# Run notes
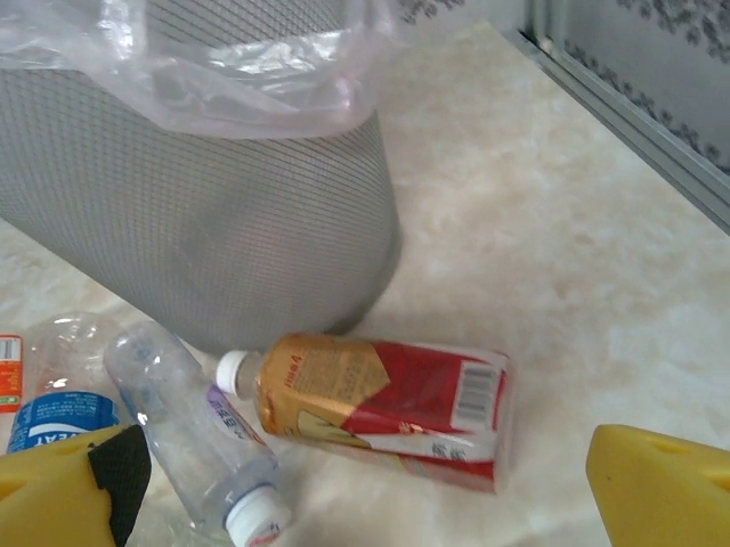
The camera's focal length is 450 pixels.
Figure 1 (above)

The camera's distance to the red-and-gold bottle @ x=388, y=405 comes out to 224mm.
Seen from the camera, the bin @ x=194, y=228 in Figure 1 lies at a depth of 215mm.
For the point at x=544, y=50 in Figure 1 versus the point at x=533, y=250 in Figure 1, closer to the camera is the point at x=533, y=250 in Figure 1.
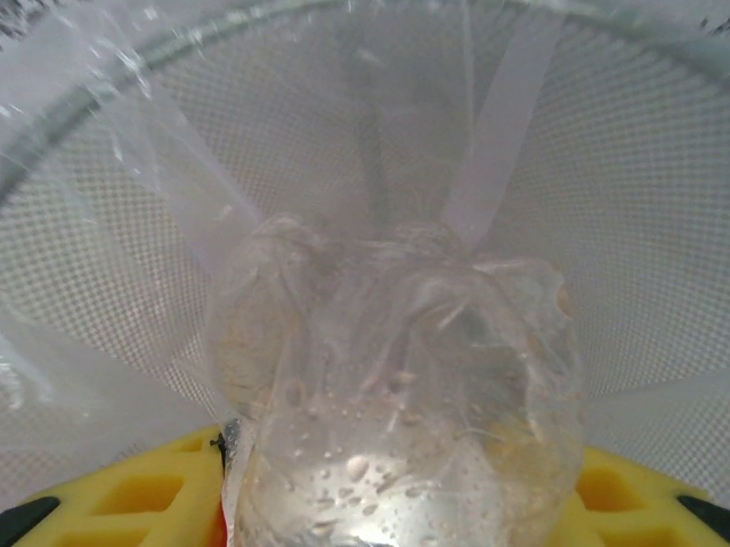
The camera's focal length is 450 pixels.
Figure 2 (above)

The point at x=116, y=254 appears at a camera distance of 151mm.
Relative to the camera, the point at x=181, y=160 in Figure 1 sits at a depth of 184mm.
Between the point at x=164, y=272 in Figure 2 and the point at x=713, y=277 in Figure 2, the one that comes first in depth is the point at x=713, y=277 in Figure 2.
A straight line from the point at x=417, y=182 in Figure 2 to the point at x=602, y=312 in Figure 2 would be 101mm long.
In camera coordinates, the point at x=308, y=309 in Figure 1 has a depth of 293mm.
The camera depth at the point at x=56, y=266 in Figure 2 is 136mm.
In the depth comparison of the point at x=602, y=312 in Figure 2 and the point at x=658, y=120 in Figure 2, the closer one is the point at x=658, y=120 in Figure 2.
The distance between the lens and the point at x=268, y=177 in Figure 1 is 210mm.
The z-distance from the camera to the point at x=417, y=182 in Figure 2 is 205mm.
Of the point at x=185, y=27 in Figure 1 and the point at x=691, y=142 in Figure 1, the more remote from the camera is the point at x=691, y=142 in Figure 1.
